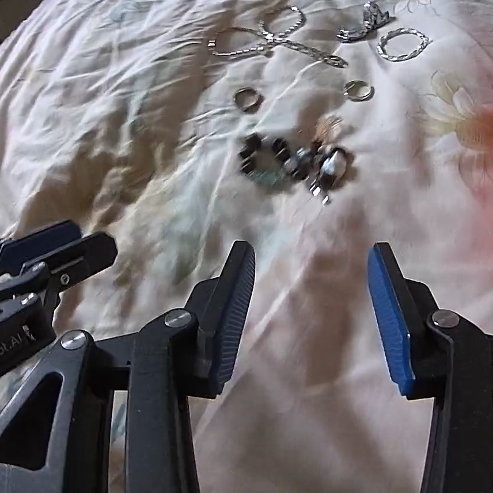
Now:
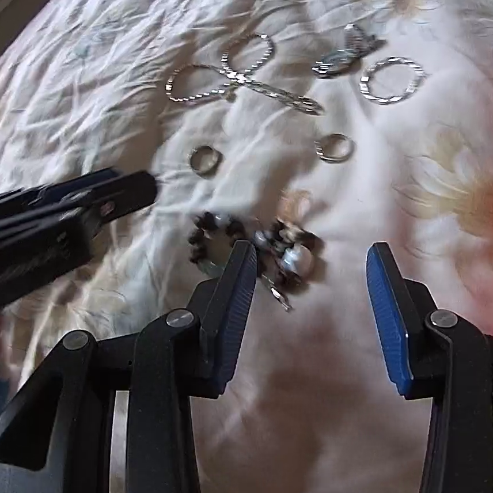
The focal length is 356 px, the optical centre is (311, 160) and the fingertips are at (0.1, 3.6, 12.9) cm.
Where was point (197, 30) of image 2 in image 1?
[236, 0]
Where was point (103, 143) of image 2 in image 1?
[152, 85]
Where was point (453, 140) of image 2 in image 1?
[452, 84]
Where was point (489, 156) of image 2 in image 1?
[480, 96]
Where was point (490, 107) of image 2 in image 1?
[480, 64]
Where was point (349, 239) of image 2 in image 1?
[375, 151]
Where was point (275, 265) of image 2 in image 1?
[316, 170]
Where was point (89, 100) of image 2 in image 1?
[131, 55]
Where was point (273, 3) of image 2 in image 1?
out of view
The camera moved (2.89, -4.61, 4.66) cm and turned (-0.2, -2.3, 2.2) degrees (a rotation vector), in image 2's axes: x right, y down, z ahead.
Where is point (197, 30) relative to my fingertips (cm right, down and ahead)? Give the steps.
In image 1: (236, 0)
Lens distortion: significant, but it mostly cancels in the depth
Without the rotation = (236, 0) rotated by (0.2, 2.3, -2.2) degrees = (245, 2)
Parallax in x = 245 − 197 = 48 px
Pixels from centre = 245 − 311 = -66 px
Depth = (focal length × move right − pixels from centre × move ahead) / parallax = (356 × 2.89 − (-66) × 4.66) / 48 = (1028.84 − (-307.56)) / 48 = 1336.4 / 48 = 27.8 cm
Right of the camera ≈ -9.7 cm
Down from the camera ≈ -11.2 cm
From the fingertips = (right, down, depth) − fingertips = (-9.7, -11.2, 27.8) − (0.1, 3.6, 12.9) = (-9.8, -14.8, 14.9) cm
Is that point where the fingertips would close? no
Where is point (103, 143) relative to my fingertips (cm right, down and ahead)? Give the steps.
In image 1: (152, 85)
Lens distortion: too large to triangulate
Estimated depth ≈ 23.2 cm
Right of the camera ≈ -15.4 cm
Down from the camera ≈ -1.3 cm
From the fingertips = (right, down, depth) − fingertips = (-15.4, -1.3, 23.2) − (0.1, 3.6, 12.9) = (-15.5, -4.9, 10.3) cm
Is that point where the fingertips would close? no
